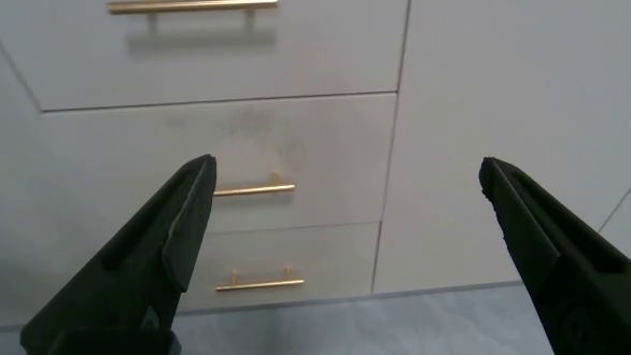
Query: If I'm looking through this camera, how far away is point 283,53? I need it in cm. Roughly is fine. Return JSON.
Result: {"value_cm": 35}
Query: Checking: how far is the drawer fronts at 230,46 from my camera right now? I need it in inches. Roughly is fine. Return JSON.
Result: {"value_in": 14}
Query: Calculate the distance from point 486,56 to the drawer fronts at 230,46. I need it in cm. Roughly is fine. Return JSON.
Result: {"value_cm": 27}
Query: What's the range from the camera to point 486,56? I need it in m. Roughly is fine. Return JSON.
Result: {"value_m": 0.38}
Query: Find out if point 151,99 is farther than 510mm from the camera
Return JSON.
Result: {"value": false}
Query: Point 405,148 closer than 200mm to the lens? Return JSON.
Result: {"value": false}
